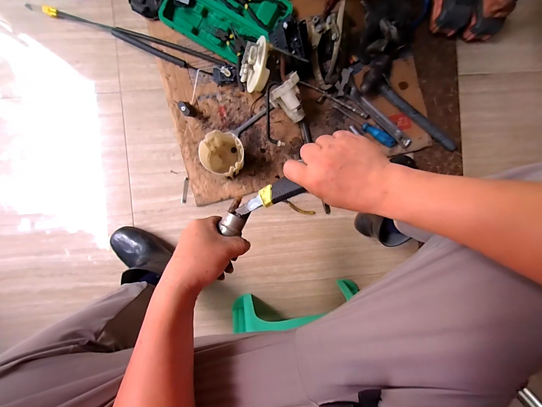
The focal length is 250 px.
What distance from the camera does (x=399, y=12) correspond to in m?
0.655

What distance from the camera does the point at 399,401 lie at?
287 mm

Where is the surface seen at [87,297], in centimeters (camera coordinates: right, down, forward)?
(-46.8, 24.0, 62.7)

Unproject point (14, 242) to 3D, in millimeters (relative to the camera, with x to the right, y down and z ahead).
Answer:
(-656, 100, 626)

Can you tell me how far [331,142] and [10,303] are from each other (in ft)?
2.982

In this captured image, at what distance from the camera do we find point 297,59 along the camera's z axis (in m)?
0.616

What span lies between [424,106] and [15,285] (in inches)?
48.37

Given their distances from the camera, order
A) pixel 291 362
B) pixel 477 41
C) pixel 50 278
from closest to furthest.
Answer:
pixel 291 362, pixel 50 278, pixel 477 41

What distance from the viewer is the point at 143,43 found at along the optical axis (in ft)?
2.137

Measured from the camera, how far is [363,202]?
0.279 m

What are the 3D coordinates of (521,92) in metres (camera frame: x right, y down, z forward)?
(0.825, -0.365, 0.817)

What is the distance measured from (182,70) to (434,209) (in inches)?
26.90

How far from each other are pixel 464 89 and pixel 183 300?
3.011ft

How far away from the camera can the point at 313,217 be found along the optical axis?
0.705m

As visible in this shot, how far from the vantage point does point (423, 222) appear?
25.2cm

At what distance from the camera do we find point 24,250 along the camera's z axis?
2.107 feet

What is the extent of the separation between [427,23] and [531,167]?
670 mm

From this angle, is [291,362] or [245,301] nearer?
[291,362]

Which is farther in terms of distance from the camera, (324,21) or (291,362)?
(324,21)

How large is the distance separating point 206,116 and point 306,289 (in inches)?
22.25

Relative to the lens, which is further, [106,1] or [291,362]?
[106,1]

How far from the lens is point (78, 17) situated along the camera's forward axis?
0.658 meters

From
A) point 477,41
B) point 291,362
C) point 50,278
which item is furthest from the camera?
point 477,41
